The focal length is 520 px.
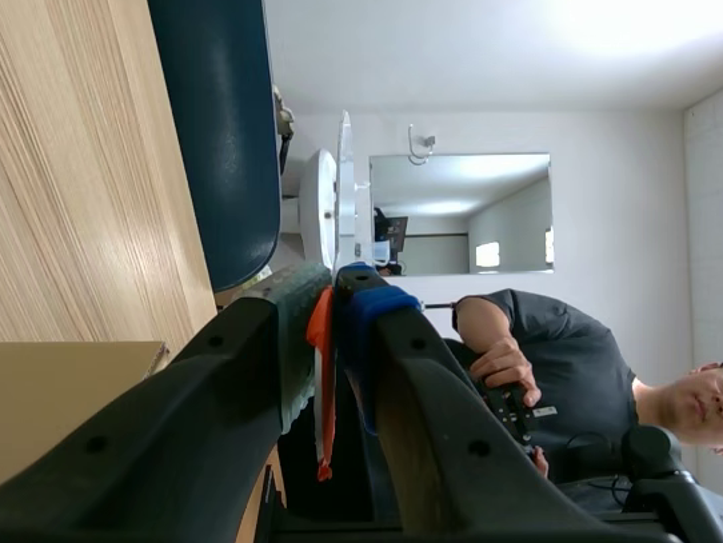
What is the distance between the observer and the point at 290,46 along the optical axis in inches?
78.19

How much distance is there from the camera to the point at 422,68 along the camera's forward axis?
2172 mm

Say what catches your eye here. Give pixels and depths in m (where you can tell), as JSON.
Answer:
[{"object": "person", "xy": [548, 355], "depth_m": 1.028}, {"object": "thin orange-red strip", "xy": [324, 395]}]

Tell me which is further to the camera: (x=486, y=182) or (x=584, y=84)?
(x=486, y=182)

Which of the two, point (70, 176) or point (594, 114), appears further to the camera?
point (594, 114)

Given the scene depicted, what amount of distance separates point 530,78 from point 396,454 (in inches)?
96.36

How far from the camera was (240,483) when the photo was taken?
9.2 cm

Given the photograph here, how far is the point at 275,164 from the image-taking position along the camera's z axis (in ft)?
1.94

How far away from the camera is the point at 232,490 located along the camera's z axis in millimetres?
88

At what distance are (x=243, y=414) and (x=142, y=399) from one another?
2.1 centimetres

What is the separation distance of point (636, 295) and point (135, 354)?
2.84 m

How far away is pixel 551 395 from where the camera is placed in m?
1.01

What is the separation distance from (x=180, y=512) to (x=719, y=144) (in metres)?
2.90

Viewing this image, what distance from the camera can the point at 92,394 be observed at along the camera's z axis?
16.7 cm

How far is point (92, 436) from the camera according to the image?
66 millimetres

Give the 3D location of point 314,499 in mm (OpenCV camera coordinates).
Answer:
(-85, 410, 939)

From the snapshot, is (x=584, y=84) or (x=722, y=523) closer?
(x=722, y=523)

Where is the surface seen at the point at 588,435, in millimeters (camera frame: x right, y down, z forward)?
(446, 322, 1000)
